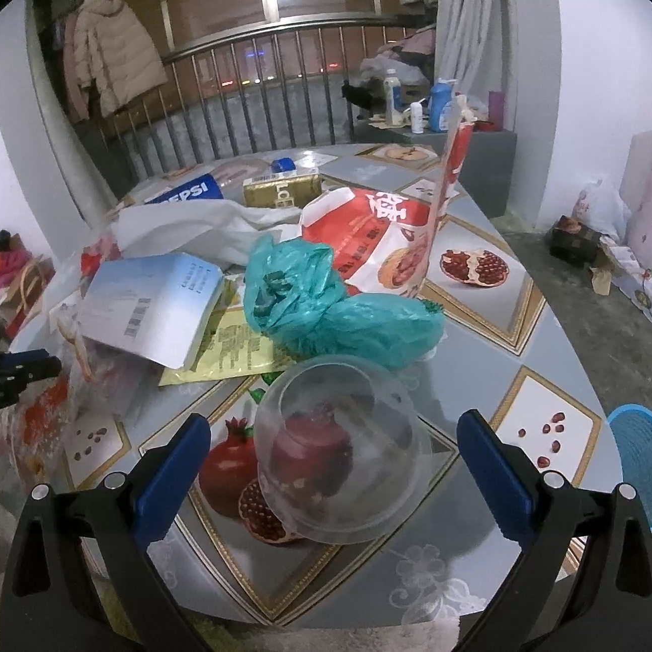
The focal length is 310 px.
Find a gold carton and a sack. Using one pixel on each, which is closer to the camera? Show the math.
Gold carton: pixel (285, 188), depth ~ 25.5 cm
Sack: pixel (299, 302), depth ~ 14.9 cm
Depths: 14.9 < 25.5
Closer: sack
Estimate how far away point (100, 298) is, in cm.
19.3
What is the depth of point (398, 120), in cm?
84.3
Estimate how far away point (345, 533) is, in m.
0.12
